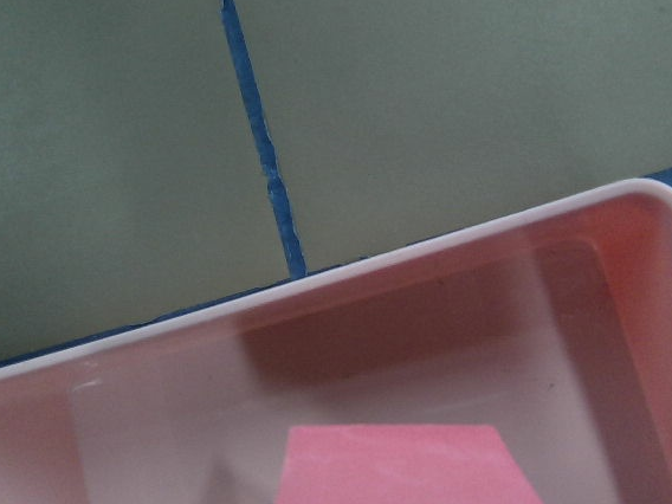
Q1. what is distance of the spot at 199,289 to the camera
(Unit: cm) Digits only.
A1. 31.2

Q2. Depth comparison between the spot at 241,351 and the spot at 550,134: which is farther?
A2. spot at 241,351

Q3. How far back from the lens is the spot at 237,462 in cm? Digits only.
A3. 29.8

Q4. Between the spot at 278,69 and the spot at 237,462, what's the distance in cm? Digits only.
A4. 21.5

